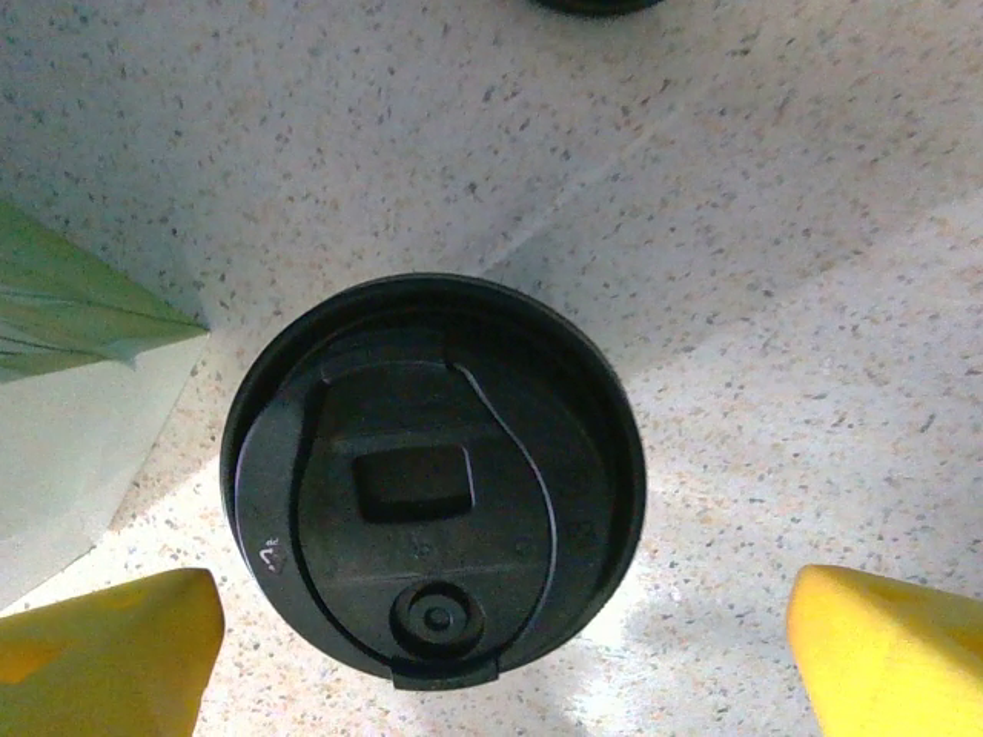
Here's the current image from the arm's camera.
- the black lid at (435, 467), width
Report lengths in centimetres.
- 8 centimetres, roughly.
